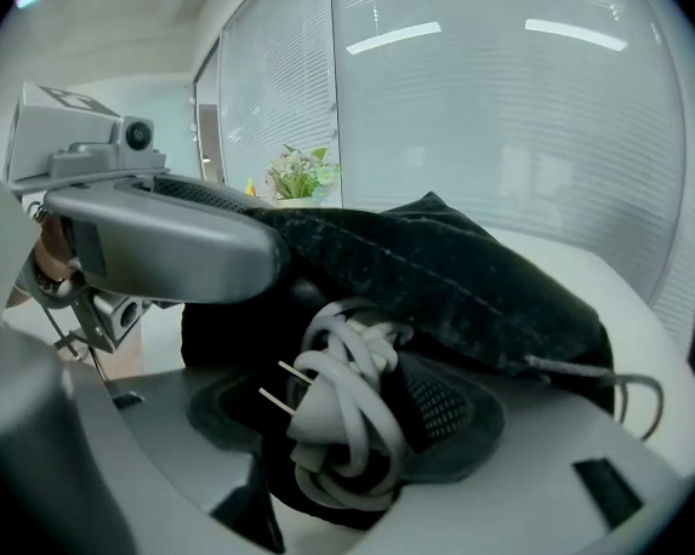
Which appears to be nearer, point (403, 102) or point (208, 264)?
point (208, 264)

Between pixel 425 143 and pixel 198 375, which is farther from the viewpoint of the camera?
pixel 425 143

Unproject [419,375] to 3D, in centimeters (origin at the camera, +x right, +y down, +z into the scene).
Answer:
(3.1, 4.3, 7.2)

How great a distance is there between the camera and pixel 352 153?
1.758 feet

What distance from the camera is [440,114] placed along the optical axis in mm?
337

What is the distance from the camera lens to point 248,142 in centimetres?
82.1

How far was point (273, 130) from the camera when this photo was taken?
2.217 feet

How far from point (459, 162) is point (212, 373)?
0.581 metres

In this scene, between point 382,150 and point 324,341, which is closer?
point 324,341

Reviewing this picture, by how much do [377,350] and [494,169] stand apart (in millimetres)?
528

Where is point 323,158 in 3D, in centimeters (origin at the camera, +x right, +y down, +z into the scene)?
(-5.7, -27.9, 37.1)

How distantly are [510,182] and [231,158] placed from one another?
5.010ft

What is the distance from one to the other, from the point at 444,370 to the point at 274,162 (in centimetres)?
45.1

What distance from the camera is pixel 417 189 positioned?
481 mm

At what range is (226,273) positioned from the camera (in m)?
0.050

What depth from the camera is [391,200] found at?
0.546 metres

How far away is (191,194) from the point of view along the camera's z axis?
0.232ft

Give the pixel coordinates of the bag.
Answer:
(466, 281)
